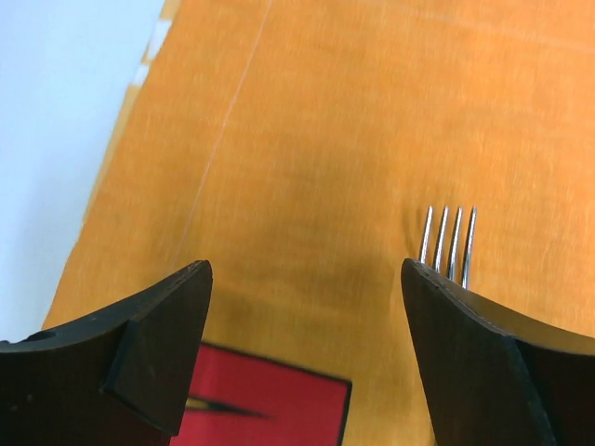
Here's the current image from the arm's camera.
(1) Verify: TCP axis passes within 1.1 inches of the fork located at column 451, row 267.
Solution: No.
